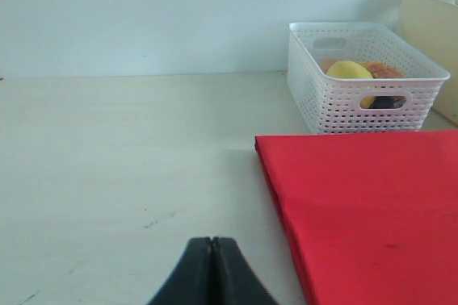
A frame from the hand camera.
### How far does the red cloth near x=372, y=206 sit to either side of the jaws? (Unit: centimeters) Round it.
15 right

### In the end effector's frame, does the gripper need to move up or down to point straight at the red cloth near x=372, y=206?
down

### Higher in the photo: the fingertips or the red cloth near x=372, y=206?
the red cloth near x=372, y=206

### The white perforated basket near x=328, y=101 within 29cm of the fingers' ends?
no

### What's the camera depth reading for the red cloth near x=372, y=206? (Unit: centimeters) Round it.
38

